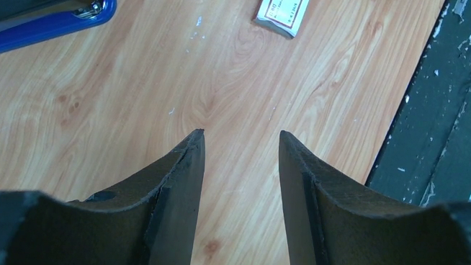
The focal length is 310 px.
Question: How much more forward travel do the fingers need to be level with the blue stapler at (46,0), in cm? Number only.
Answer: 8.4

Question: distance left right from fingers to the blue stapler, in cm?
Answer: left: 11.9

